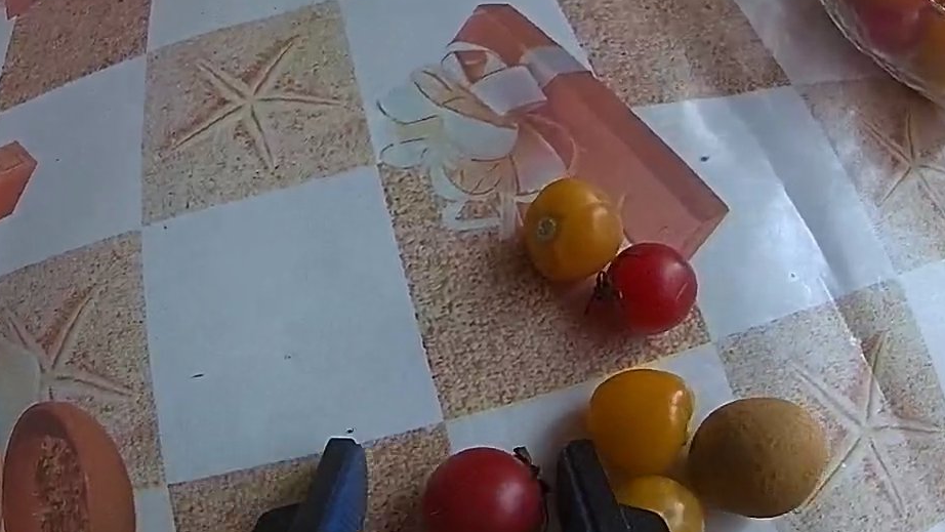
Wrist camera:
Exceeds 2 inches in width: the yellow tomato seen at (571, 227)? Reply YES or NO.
NO
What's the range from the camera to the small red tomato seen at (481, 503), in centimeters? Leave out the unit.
10.7
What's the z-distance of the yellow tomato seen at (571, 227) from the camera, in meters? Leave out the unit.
0.128
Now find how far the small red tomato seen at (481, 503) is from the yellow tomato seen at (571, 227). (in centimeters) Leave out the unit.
5.8
